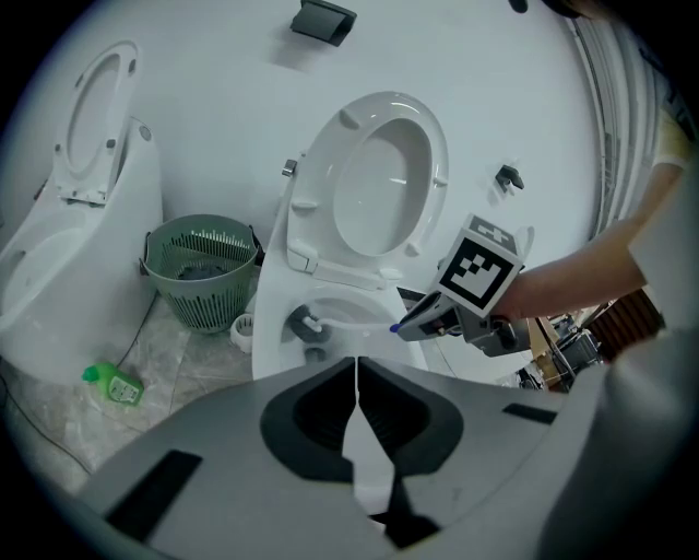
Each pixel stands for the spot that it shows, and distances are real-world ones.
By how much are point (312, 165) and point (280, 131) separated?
426 millimetres

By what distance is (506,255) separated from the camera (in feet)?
0.364

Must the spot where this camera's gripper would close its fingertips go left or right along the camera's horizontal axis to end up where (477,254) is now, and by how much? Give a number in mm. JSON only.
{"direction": "right", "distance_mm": 103}

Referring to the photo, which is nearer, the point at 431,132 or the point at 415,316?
the point at 415,316

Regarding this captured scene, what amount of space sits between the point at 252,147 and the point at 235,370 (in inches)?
31.50

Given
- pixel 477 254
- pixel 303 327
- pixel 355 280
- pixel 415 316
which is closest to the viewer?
pixel 477 254

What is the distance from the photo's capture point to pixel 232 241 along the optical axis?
55.4cm

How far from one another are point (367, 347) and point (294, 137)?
0.764 metres

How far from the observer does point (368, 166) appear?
0.327 m

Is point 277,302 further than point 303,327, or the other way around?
point 303,327

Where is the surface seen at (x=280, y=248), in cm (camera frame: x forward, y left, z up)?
(35.9, 16.9, 6.7)

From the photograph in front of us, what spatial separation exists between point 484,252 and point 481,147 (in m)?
0.931

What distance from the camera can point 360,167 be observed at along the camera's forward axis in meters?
0.321

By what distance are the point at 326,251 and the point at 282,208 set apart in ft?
0.448

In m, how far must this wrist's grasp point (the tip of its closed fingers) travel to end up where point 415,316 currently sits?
0.146

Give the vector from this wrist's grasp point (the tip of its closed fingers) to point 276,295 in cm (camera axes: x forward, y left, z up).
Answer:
(17.6, 14.9, 2.0)

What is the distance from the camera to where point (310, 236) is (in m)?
0.335

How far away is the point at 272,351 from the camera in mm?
213

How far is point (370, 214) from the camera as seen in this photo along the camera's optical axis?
385 mm

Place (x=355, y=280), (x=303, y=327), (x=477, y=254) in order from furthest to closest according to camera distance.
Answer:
(x=355, y=280) → (x=303, y=327) → (x=477, y=254)

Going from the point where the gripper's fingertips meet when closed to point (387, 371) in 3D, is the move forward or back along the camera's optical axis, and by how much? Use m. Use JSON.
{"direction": "back", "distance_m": 0.026}

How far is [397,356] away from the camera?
14.66 inches

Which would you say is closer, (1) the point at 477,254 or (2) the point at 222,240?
(1) the point at 477,254

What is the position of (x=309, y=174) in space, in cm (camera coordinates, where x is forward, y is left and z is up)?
(26.5, 7.9, 18.7)

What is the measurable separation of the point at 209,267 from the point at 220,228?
6.74 inches

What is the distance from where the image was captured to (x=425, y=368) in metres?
0.327

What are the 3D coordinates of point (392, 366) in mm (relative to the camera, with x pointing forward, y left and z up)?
(89, -23, -53)
